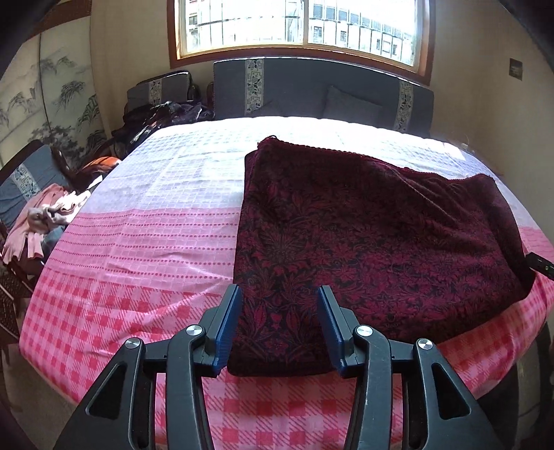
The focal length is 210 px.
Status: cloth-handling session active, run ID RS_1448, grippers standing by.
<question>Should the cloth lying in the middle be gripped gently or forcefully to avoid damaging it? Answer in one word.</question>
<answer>Gently</answer>
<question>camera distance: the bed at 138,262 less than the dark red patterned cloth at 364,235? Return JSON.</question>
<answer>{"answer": false}</answer>
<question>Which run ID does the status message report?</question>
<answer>The status message reports run ID RS_1448.</answer>
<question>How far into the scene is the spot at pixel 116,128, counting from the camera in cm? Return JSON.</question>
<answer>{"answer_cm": 127.8}</answer>
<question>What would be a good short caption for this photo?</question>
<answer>A dark patterned cloth lies on a pink and white checked cover in front of a robot's grippers.</answer>
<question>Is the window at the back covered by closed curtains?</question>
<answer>No, it is uncovered.</answer>
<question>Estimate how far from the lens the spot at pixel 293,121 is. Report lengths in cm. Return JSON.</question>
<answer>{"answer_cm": 57.3}</answer>
